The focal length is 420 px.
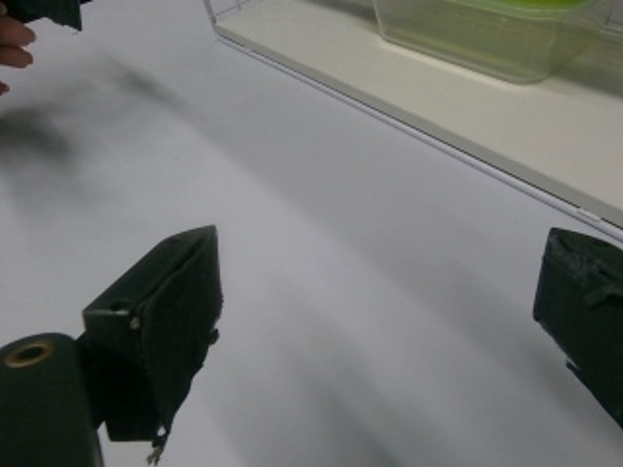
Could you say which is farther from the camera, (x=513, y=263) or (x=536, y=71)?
(x=536, y=71)

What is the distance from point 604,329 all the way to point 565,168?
0.475 feet

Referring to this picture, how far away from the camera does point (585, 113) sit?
21.3cm

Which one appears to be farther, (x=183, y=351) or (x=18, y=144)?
(x=18, y=144)

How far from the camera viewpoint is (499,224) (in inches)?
7.65

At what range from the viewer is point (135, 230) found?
0.235 meters

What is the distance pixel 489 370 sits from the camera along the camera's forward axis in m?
0.152

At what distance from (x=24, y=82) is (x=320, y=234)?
0.342 m

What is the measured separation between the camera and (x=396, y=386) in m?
0.155

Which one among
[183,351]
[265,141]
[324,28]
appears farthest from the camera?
[324,28]

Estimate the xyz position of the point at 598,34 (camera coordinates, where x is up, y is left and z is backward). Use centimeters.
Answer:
(12.7, -18.3, -25.7)

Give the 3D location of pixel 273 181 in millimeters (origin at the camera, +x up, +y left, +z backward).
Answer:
(29, 21, -243)

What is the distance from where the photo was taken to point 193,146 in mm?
279

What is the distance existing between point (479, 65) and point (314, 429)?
22.3cm

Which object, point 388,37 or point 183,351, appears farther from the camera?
point 388,37

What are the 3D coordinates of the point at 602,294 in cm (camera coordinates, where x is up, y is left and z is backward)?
(-1.1, -5.1, -7.0)

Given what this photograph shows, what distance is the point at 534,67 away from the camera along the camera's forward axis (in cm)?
22.8

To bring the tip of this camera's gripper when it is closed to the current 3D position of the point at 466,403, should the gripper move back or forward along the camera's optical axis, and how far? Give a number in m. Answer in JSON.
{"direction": "forward", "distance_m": 0.035}

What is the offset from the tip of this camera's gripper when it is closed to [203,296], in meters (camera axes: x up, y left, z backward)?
(-0.006, 0.036, 0.029)

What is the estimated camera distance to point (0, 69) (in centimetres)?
41.7

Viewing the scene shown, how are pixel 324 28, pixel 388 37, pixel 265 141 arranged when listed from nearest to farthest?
1. pixel 265 141
2. pixel 388 37
3. pixel 324 28

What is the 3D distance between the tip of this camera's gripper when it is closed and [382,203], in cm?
10.9

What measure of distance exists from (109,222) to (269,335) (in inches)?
4.92

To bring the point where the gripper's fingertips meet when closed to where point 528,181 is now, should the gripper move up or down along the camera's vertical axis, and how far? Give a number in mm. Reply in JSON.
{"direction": "up", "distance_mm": 31}

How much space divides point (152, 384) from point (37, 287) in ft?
0.628

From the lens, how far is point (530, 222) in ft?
0.628

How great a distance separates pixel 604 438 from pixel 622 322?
92 millimetres
